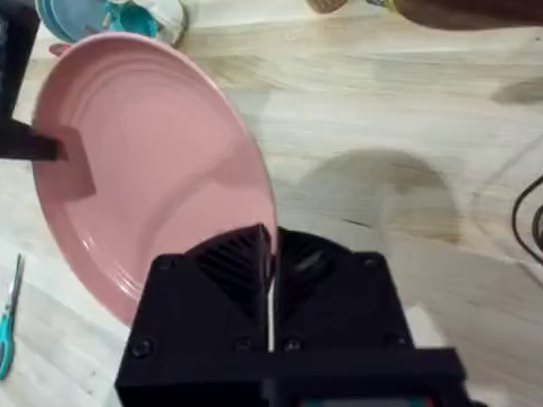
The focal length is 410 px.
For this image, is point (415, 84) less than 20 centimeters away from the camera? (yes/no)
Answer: no
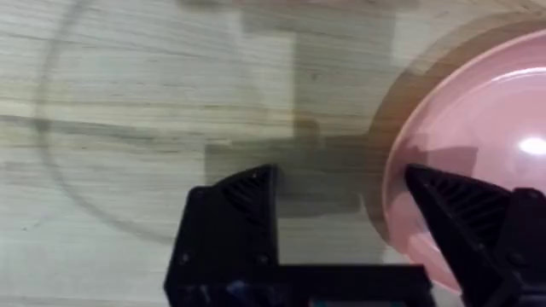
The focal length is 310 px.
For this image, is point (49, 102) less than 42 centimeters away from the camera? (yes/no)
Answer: yes
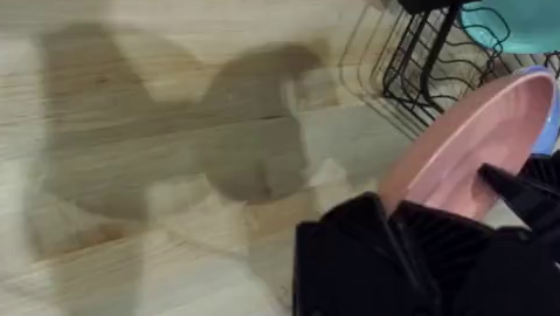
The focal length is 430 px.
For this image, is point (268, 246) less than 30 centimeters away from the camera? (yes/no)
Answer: no
